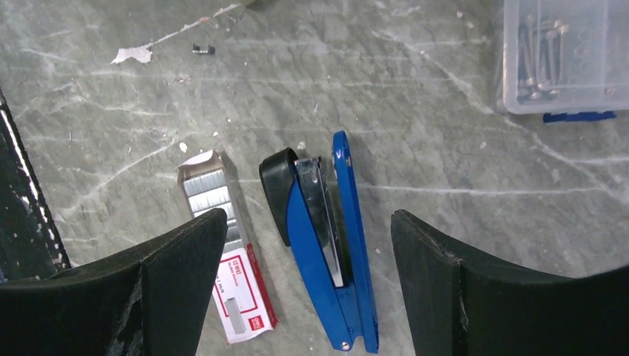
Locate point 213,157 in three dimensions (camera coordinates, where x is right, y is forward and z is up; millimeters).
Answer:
(-80, 241, 14)

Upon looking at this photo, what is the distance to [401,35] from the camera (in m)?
0.23

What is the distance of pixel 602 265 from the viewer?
0.23 metres

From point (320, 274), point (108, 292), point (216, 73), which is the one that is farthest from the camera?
point (216, 73)

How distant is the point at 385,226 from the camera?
9.51 inches

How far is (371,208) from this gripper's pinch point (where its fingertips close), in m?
0.10

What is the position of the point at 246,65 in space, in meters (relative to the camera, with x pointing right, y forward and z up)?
(-0.056, 0.244, 0.084)

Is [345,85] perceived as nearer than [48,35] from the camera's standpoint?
Yes

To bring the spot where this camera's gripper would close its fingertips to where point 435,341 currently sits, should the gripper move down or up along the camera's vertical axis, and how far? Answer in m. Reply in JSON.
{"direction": "down", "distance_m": 0.029}

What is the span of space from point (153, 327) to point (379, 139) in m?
0.19

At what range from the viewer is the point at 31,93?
265 millimetres

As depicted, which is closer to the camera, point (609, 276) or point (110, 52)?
point (609, 276)

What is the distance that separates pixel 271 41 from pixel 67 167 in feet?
0.66

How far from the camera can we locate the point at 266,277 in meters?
0.26

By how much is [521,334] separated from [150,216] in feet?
0.88

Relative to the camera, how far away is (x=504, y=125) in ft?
0.74

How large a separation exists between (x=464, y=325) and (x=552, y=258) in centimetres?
20.8

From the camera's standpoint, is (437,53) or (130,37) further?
(130,37)

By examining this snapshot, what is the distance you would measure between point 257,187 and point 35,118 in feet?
0.65

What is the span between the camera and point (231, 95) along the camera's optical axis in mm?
247

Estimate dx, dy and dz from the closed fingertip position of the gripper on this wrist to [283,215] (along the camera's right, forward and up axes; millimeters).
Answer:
(-19, 73, -8)

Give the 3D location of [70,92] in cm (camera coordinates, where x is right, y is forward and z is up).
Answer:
(-20.5, 26.1, 6.9)

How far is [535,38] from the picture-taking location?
0.18m

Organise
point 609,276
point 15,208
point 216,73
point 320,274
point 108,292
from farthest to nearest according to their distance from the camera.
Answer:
point 15,208, point 216,73, point 320,274, point 108,292, point 609,276

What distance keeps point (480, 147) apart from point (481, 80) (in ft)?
0.15

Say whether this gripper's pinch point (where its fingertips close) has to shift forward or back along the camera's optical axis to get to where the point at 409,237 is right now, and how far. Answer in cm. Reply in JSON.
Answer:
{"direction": "back", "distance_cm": 3.2}

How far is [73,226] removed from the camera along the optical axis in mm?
270
